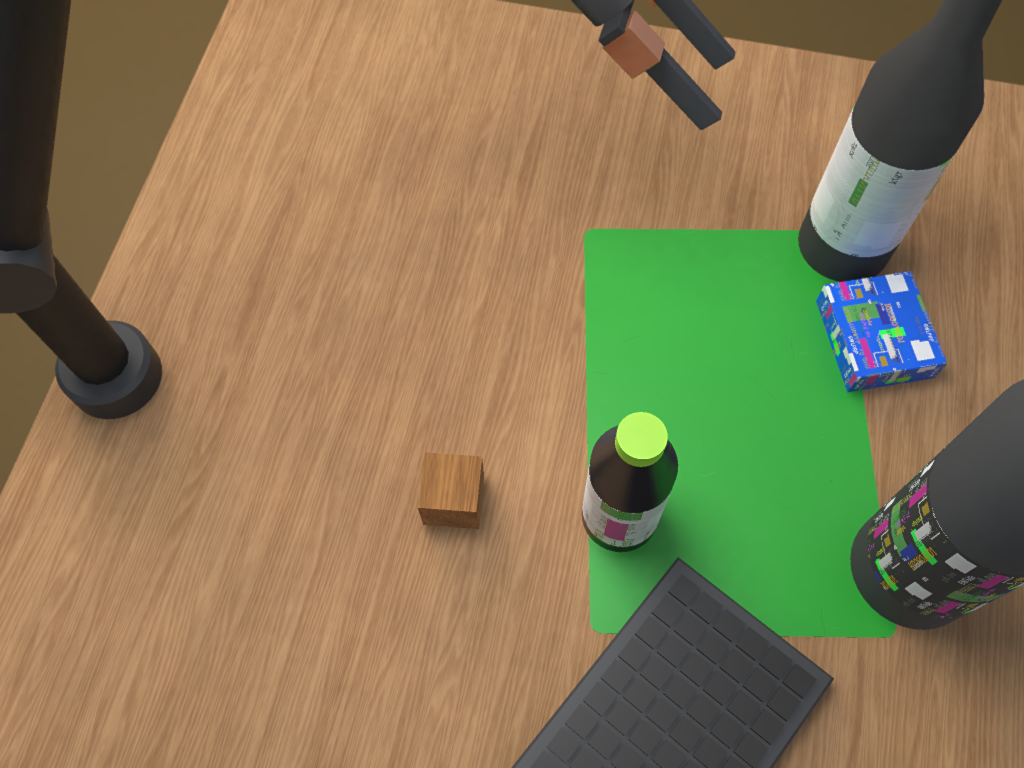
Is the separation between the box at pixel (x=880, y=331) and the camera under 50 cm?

no

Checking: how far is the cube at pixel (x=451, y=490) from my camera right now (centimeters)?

70.2 cm

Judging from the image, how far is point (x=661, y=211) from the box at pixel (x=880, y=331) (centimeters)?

20.5 cm

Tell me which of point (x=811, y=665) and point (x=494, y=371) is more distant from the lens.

point (x=494, y=371)

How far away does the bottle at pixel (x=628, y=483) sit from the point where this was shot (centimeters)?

61.2 cm

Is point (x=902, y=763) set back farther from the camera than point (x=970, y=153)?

no

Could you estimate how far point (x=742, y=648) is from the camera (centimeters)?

67.7 cm

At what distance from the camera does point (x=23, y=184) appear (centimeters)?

54.3 cm

